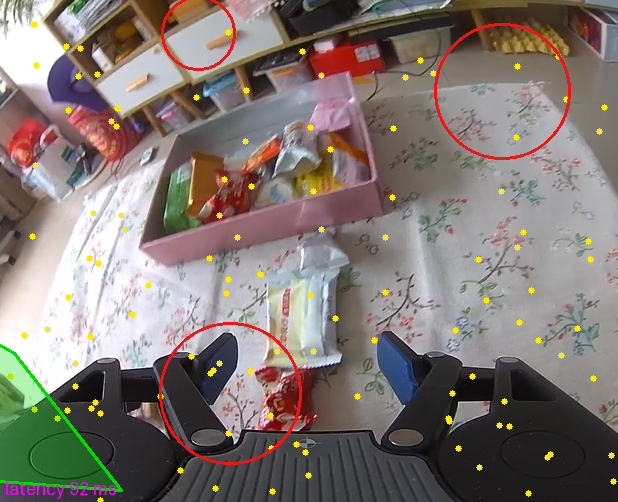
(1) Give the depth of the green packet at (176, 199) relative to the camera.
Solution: 33.9 centimetres or so.
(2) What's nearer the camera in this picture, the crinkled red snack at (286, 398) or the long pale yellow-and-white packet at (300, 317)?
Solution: That would be the crinkled red snack.
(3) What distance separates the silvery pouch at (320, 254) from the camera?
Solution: It's roughly 25.9 centimetres from the lens.
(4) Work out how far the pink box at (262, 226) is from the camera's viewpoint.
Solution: Somewhere near 29.9 centimetres.
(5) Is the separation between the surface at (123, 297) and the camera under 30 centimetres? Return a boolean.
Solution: False
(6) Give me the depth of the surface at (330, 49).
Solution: That's 92.4 centimetres.
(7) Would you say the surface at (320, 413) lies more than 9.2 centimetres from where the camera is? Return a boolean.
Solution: True
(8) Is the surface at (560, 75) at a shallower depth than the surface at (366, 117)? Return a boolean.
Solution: False
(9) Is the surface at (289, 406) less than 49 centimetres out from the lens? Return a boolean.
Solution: True
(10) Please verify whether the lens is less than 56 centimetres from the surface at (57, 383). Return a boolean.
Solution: True
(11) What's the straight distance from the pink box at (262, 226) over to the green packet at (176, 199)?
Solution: Looks like 11.4 centimetres.
